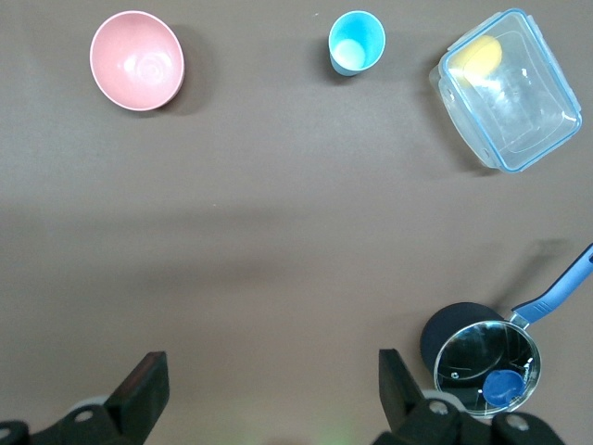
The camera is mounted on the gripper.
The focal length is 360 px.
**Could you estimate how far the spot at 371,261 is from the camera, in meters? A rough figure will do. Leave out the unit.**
0.62

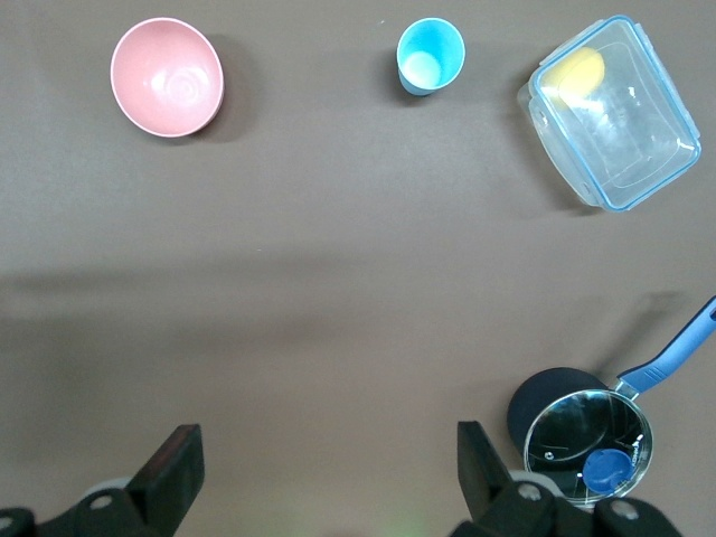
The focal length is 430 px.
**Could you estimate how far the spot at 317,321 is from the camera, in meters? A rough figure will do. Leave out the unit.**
0.63

